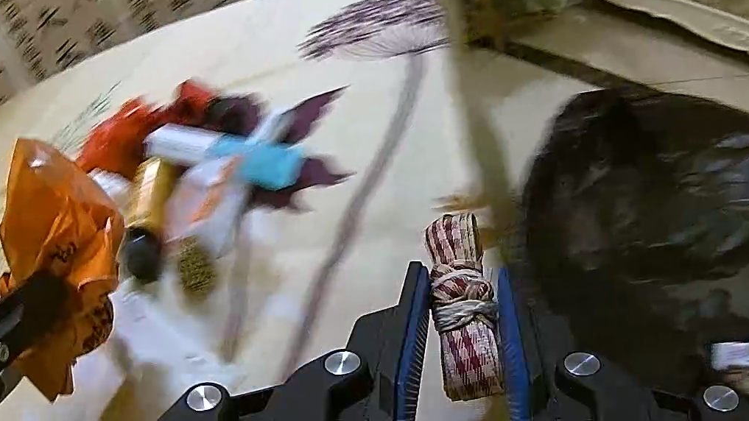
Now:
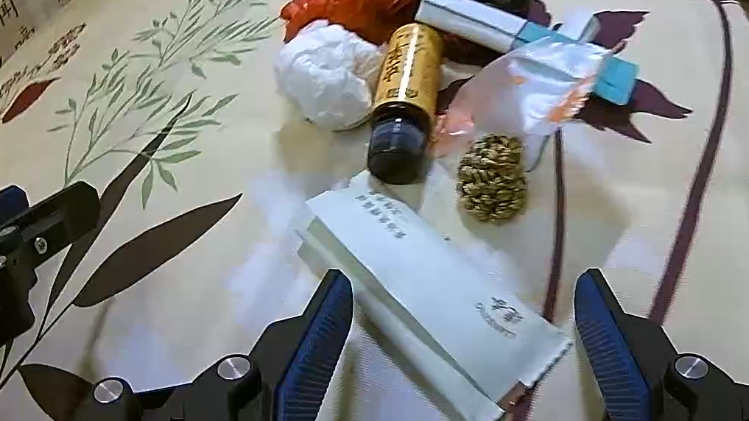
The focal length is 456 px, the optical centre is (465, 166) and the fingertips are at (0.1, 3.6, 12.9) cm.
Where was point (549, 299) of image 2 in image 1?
[226, 349]
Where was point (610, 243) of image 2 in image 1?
[264, 302]
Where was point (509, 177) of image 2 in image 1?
[195, 266]
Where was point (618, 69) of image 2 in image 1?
[282, 158]
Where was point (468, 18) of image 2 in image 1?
[178, 147]
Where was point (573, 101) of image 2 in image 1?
[212, 203]
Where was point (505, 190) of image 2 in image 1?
[195, 275]
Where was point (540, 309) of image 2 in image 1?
[220, 357]
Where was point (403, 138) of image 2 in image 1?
[140, 250]
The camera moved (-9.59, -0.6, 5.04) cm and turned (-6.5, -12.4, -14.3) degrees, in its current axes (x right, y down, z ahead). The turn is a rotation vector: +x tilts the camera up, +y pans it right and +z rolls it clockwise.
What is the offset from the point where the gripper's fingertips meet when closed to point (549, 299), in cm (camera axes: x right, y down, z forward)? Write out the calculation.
Same point in image 1: (226, 349)
Lens distortion: too large to triangulate
Depth by eye ≈ 12.6 cm
Right of the camera = (x − centre x) × depth / focal length = (549 − 465) × 12.6 / 456 = 2.3 cm
Down from the camera = (y − centre y) × depth / focal length = (299 − 166) × 12.6 / 456 = 3.7 cm
Offset = (right, down, depth) − fingertips = (2.3, 3.7, 12.6) − (0.1, 3.6, 12.9) = (2.2, 0.1, -0.3) cm
Between the fingers? maybe
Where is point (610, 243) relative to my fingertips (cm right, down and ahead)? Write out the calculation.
Same point in image 1: (264, 302)
Lens distortion: too large to triangulate
Depth by eye ≈ 13.6 cm
Right of the camera ≈ 4.5 cm
Down from the camera ≈ 2.4 cm
Offset = (right, down, depth) − fingertips = (4.5, 2.4, 13.6) − (0.1, 3.6, 12.9) = (4.4, -1.2, 0.7) cm
Between the fingers? maybe
